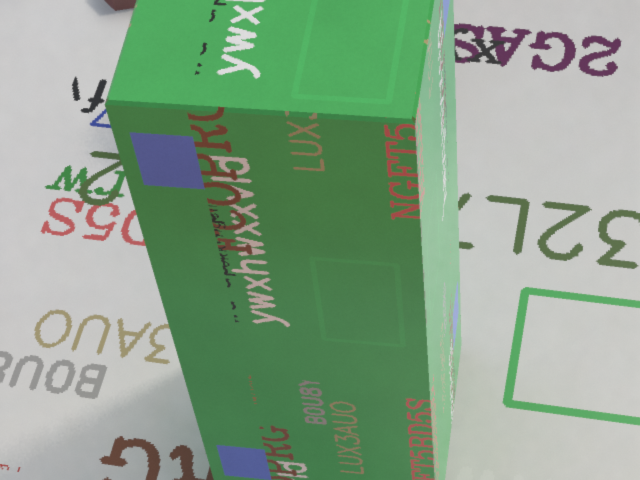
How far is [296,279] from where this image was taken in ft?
1.278

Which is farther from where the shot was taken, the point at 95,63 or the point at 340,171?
the point at 95,63

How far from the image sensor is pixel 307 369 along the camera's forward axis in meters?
0.423

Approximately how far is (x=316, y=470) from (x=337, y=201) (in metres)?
0.133

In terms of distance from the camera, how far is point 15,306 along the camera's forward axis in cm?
56.1

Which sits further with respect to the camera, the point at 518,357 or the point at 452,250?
the point at 518,357

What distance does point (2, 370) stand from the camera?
1.790 feet

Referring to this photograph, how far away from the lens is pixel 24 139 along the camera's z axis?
1.992ft

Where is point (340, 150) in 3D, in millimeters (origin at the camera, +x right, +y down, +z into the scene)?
(4, -19, 346)

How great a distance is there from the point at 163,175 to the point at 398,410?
10.9cm

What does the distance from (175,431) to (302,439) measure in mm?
82

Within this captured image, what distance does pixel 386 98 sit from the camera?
0.339 meters

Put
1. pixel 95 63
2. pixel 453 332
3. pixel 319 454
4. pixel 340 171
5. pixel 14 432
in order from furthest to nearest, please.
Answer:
pixel 95 63, pixel 14 432, pixel 453 332, pixel 319 454, pixel 340 171

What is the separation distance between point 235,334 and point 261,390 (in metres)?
0.028

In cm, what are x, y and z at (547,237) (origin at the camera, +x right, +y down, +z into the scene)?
(8.0, -0.1, 55.9)

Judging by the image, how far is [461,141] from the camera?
0.589m

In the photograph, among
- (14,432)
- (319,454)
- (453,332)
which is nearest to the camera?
(319,454)

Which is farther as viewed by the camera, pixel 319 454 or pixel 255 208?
pixel 319 454

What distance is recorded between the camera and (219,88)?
13.58 inches

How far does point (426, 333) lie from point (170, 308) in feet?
0.217

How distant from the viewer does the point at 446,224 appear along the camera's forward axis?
43.6 cm

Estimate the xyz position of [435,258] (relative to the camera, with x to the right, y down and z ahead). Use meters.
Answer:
(0.030, 0.005, 0.410)

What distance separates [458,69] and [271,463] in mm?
203
